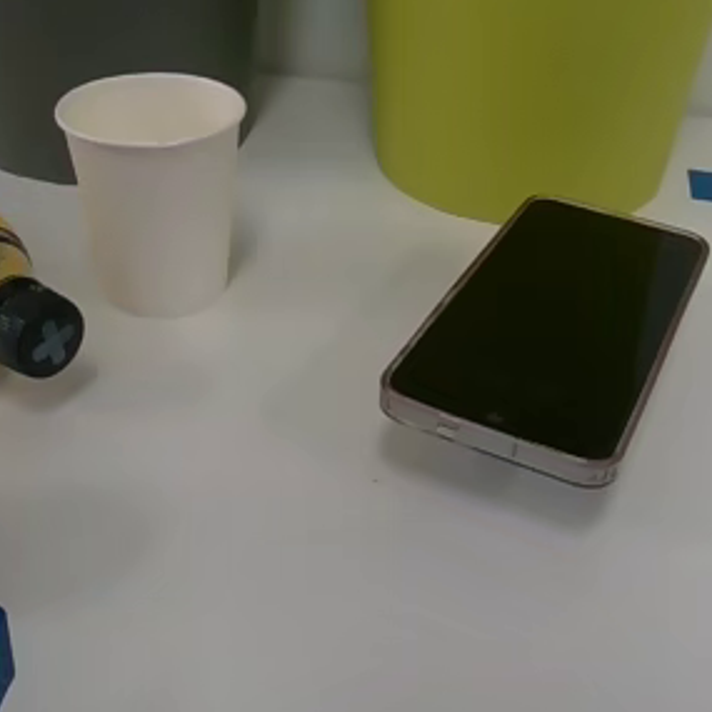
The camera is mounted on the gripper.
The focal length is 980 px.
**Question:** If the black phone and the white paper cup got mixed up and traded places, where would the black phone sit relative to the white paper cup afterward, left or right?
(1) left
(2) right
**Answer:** (1)

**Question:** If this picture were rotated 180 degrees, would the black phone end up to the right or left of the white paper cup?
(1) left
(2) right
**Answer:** (1)

